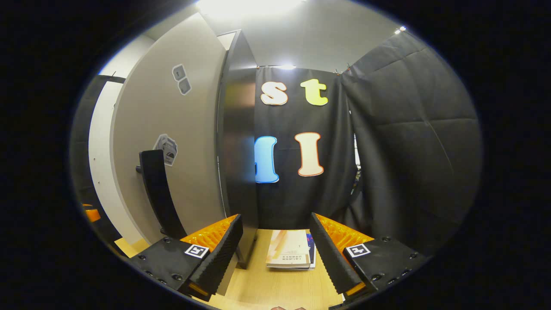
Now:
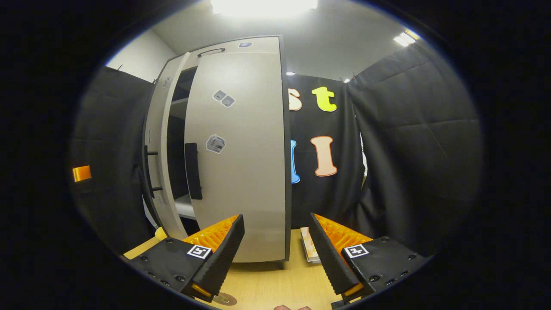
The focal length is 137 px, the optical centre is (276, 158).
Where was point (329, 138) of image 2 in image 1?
[317, 135]
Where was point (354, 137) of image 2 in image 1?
[347, 134]
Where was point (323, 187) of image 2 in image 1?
[307, 188]
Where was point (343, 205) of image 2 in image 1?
[330, 208]
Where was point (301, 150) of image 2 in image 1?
[284, 147]
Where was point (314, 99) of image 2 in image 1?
[303, 93]
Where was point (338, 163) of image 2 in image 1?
[327, 162]
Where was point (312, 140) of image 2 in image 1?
[297, 137]
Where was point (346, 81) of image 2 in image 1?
[341, 72]
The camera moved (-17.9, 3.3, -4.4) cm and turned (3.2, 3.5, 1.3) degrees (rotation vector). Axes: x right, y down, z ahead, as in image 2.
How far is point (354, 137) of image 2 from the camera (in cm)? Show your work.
Match in image 1: (347, 134)
Lens distortion: too large to triangulate
Estimated depth ≈ 96.4 cm
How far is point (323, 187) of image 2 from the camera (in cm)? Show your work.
Match in image 1: (307, 188)
Lens distortion: too large to triangulate
Estimated depth ≈ 93.5 cm
